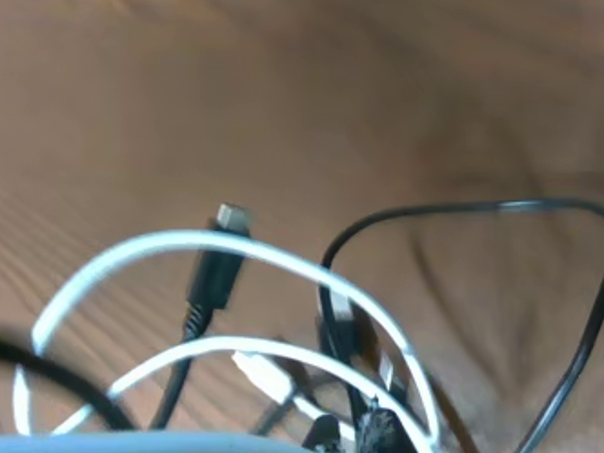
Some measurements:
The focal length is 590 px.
Between the spot at (221, 91) and the spot at (568, 242), the nearer to the camera turns out to be the spot at (568, 242).
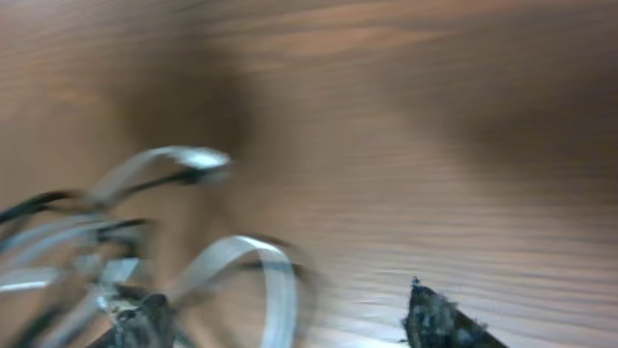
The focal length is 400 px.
Between the spot at (429, 333) and the spot at (501, 143), the nearer to the camera turns out to be the spot at (429, 333).
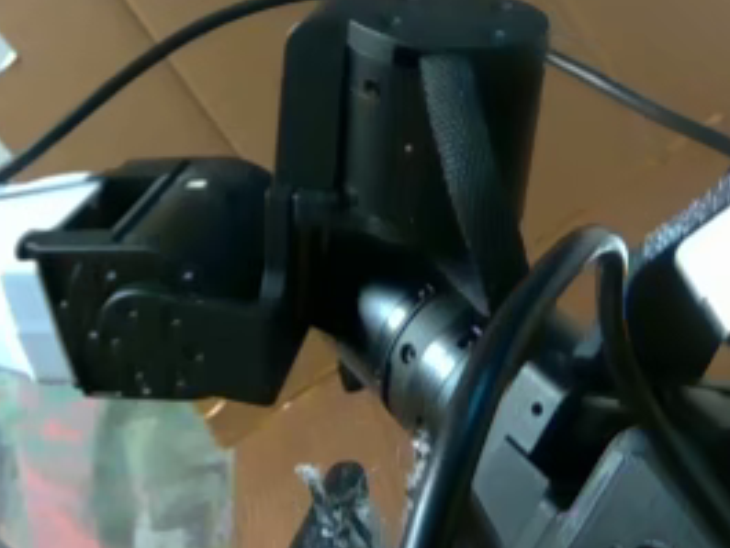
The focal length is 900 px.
Between the spot at (728, 298) and the spot at (318, 411), the nearer to the camera turns out to be the spot at (728, 298).
